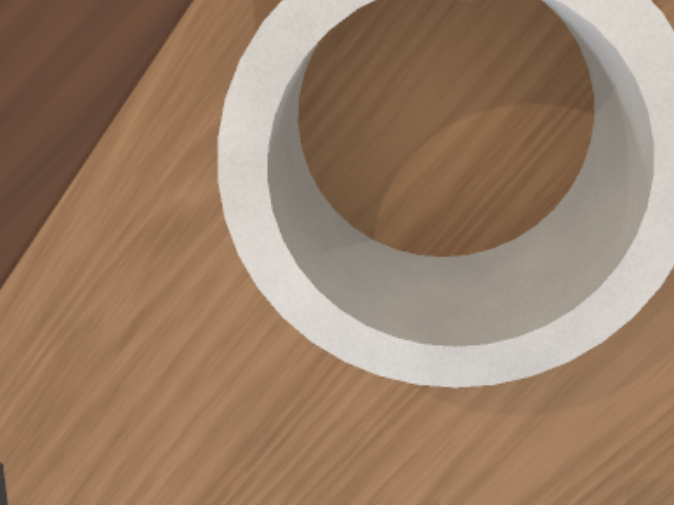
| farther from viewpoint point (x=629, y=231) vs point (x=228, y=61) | point (x=228, y=61) |
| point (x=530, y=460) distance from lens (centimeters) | 23 |
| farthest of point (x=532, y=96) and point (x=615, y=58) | point (x=532, y=96) |
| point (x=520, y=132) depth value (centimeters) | 19 |
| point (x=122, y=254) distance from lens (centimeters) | 21 |
